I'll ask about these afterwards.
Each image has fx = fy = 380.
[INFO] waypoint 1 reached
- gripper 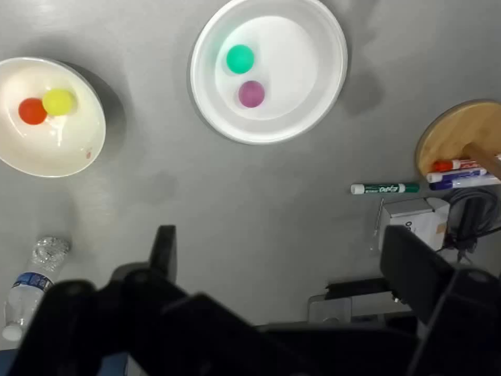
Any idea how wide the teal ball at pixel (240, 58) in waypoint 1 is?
1.5 in

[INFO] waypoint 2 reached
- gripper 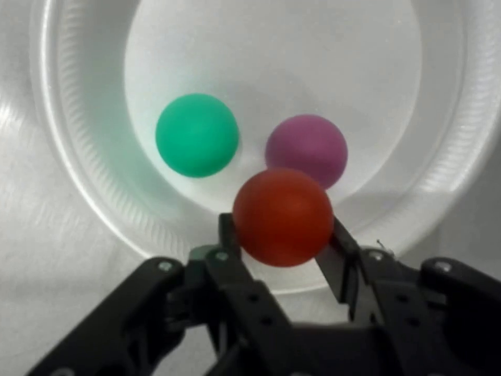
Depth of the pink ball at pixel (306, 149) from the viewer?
6.7 in

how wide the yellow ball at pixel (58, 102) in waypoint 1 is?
1.8 in

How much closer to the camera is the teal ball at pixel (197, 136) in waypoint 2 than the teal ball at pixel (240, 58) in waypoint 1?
14.1 in

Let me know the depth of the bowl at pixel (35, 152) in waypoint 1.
23.0 in

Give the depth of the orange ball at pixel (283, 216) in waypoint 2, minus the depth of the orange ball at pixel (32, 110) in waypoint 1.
-16.3 in

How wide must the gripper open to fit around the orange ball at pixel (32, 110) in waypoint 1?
1.4 in

